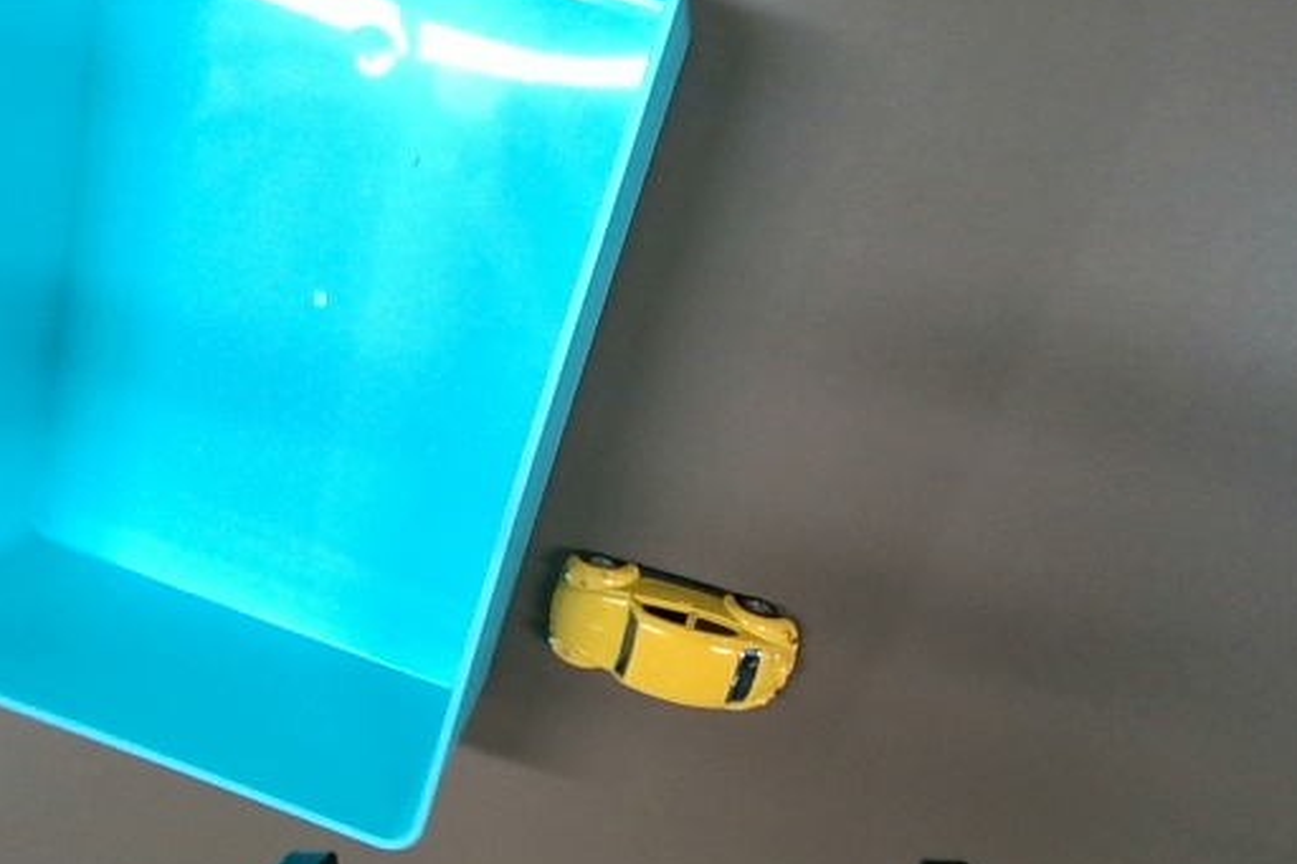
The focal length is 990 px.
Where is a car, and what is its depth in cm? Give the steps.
Pixel: (677, 637)
Opposite edges: (550, 603), (791, 673)
Size in the image = sqrt((791 - 550)^2 + (673 - 603)^2) = 251 px
True size: about 10.6 cm
Distance from the camera = focal length * true size / size in the image = 990 * 10.6 / 251 = 41.8 cm
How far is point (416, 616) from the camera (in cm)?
44.4
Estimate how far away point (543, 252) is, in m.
0.384
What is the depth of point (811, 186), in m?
0.367
